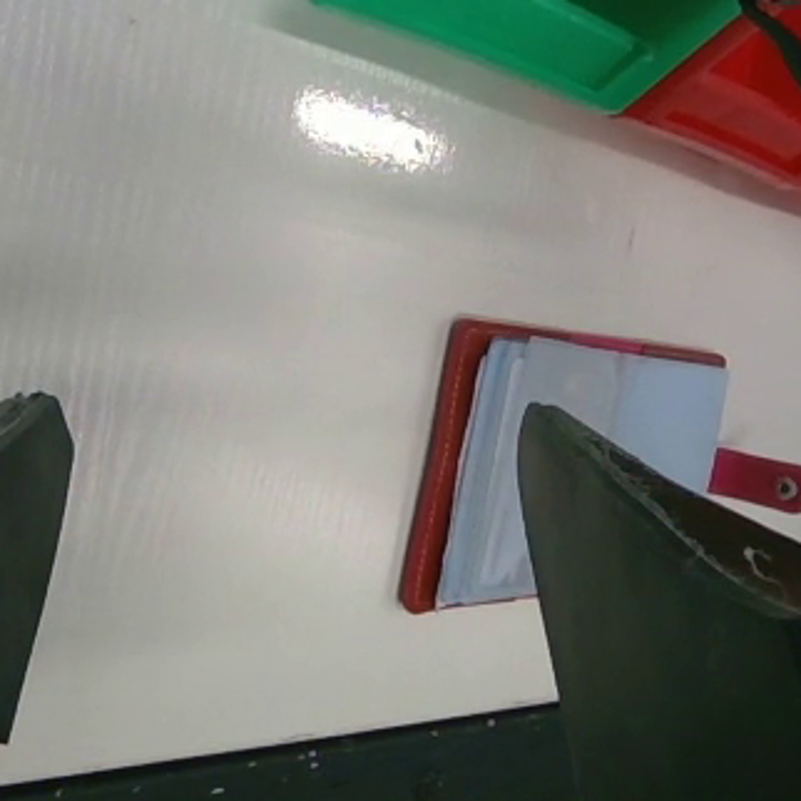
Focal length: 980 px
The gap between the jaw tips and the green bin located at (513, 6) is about 16.0 centimeters.
